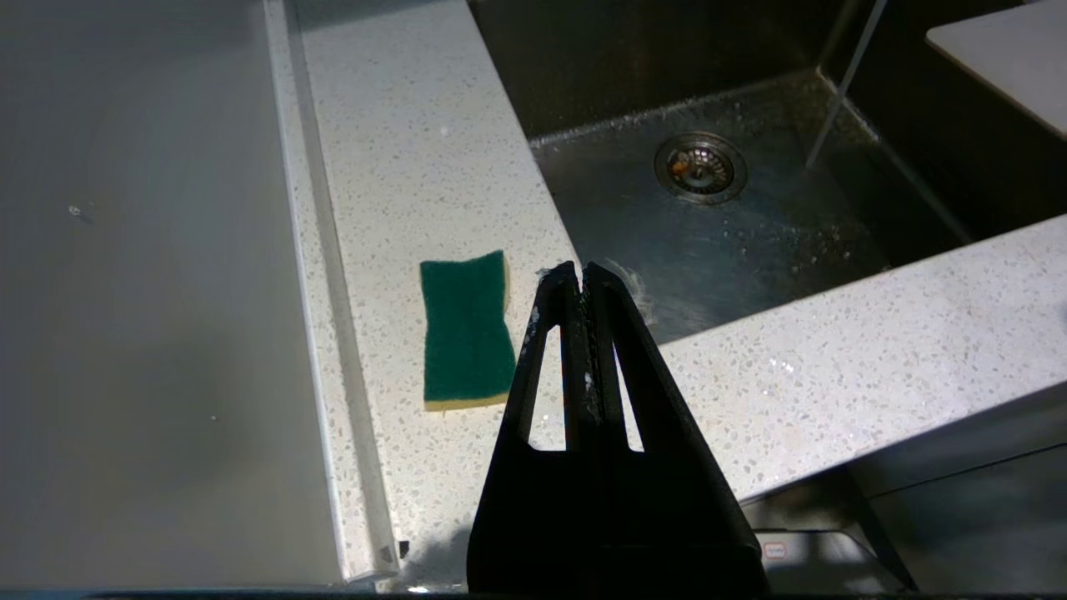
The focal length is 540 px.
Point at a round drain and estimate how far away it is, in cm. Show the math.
Pixel: (702, 172)
Edges: (655, 168), (746, 168)
Apparent span = 746 - 655 = 91 px
True span: about 12.0 cm
Depth = focal length * true span / apparent span = 540 * 12.0 / 91 = 71.2 cm
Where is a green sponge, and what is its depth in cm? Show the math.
Pixel: (464, 286)
Edges: (427, 334), (505, 327)
Apparent span = sqrt((505 - 427)^2 + (334 - 327)^2) = 78 px
True span: about 5.0 cm
Depth = focal length * true span / apparent span = 540 * 5.0 / 78 = 34.6 cm
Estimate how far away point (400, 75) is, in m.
0.456
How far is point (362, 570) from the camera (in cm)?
24.4
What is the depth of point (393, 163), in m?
0.412
